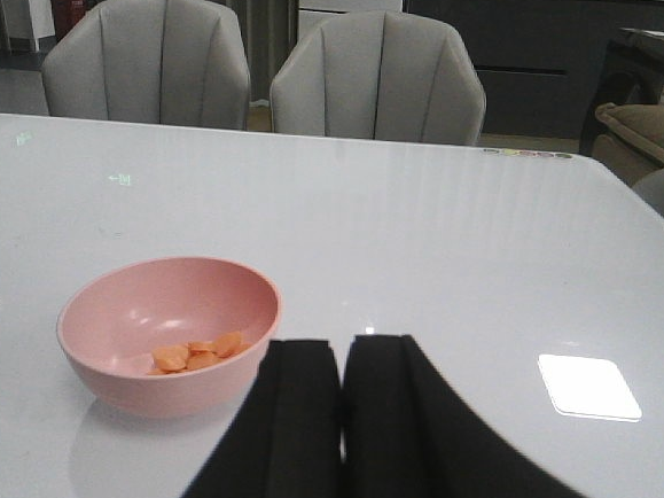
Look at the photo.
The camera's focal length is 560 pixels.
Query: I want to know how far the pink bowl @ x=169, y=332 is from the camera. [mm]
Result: Roughly 414 millimeters.
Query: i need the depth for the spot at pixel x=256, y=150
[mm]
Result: It's roughly 829 millimeters from the lens.
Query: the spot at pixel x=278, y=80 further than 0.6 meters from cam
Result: Yes
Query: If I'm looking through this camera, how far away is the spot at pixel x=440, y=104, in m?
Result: It's roughly 1.259 meters from the lens.
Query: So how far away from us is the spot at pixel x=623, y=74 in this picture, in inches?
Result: That's 76.1 inches.
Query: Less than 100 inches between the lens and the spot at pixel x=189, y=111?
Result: Yes
